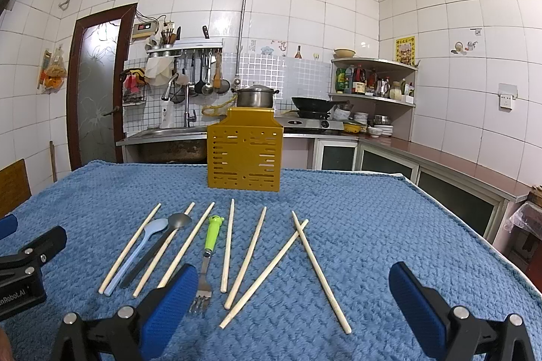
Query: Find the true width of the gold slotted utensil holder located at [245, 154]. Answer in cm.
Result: Maybe 14.8 cm.
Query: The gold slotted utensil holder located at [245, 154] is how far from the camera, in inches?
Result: Its depth is about 17.3 in.
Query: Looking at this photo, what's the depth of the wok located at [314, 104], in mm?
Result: I'd estimate 1485 mm.
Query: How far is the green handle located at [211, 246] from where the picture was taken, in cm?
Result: Maybe 27.0 cm.
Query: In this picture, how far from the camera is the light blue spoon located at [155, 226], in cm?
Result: About 29.1 cm.
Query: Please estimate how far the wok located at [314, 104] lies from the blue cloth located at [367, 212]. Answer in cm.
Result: It's about 126.1 cm.
